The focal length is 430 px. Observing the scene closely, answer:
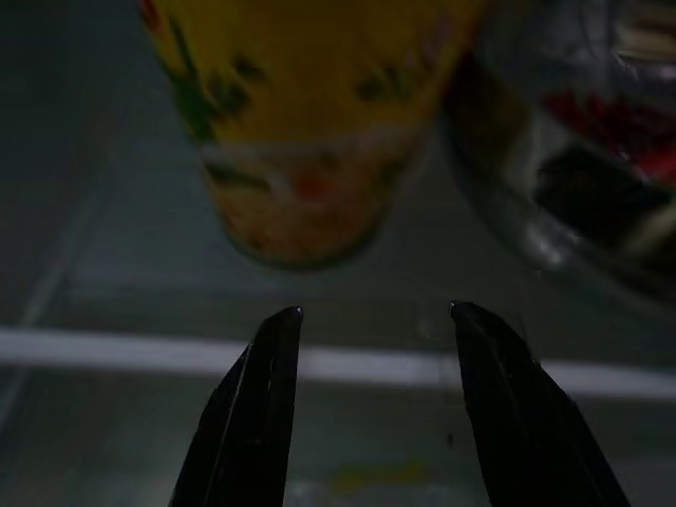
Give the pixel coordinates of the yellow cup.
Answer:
[307, 126]

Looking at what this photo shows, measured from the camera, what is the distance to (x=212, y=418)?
2.84 inches

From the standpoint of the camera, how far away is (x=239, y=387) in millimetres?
77

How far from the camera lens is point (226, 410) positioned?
7.3 cm

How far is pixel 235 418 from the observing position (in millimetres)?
71

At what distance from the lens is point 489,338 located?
8.7 centimetres

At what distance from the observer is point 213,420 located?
0.235 ft

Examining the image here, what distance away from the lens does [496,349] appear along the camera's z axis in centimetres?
8.4
